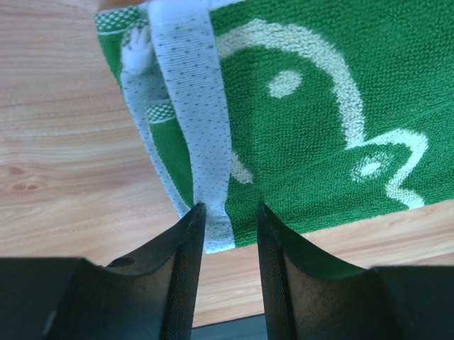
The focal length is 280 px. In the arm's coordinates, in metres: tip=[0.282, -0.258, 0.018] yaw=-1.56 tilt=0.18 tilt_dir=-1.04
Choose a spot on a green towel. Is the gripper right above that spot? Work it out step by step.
Green towel: pixel (339, 92)
Spot straight below the gripper: (229, 210)
Error right in the picture ≈ 0.042 m
Error up in the picture ≈ 0.069 m
Picture right, in the arm's axes = (cos(yaw), sin(yaw)) = (cos(-1.56), sin(-1.56)) = (0.011, -1.000)
Picture up, in the arm's axes = (-sin(yaw), cos(yaw)) = (1.000, 0.011)
Move = error right × picture right + error up × picture up = 0.042 × (0.011, -1.000) + 0.069 × (1.000, 0.011) = (0.069, -0.041) m
Goal = tip + move = (0.282, -0.258) + (0.069, -0.041) = (0.351, -0.299) m
Distance to move = √(0.069² + (-0.041)²) = 0.080 m
Lined up (within 0.02 m)? 0.080 ≥ 0.02, so no
